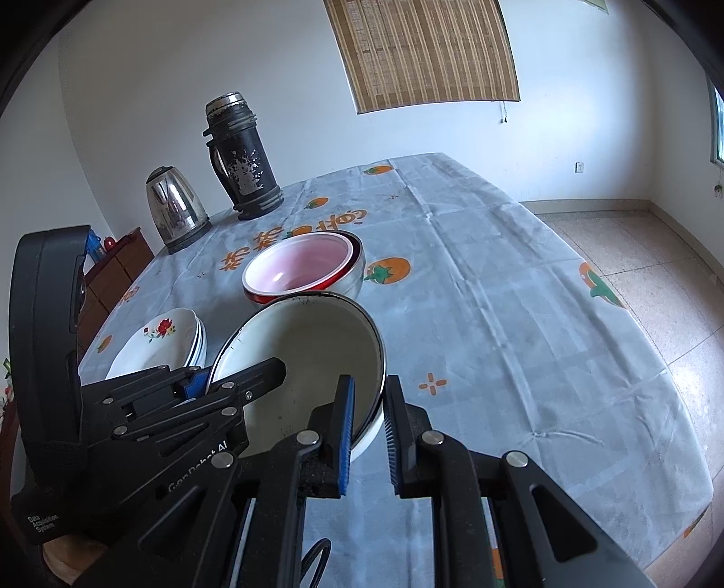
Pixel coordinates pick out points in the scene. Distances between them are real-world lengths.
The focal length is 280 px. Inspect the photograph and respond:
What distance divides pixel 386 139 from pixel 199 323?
5.916 ft

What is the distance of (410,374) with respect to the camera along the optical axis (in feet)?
0.725

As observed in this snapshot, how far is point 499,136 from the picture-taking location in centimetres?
153.5

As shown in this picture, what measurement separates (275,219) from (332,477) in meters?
0.602

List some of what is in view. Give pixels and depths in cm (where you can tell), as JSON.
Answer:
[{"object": "tall black thermos", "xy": [245, 158], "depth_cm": 53.2}, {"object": "table", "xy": [498, 317], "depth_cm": 24.1}, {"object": "steel kettle", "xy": [174, 211], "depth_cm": 59.9}, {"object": "wooden cabinet", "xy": [118, 267]}, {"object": "white enamel bowl", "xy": [312, 353], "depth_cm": 16.4}, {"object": "steel bowl", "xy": [358, 276], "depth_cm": 25.5}]

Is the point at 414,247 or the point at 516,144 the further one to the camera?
the point at 516,144

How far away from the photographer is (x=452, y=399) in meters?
0.195

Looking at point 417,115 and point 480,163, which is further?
point 480,163

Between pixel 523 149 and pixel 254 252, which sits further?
pixel 523 149

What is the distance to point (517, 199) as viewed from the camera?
185.6 centimetres

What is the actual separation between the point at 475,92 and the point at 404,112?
54.3 centimetres

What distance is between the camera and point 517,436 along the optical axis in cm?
16.0

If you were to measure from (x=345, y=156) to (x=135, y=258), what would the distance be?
201.9 centimetres

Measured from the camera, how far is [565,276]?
0.832 ft

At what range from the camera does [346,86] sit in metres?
1.345

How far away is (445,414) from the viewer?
0.188 meters

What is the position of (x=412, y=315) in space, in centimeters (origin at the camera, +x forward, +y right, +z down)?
(26.9, 4.7, 0.4)

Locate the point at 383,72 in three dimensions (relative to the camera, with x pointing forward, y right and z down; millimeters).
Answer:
(1296, 117, -1540)
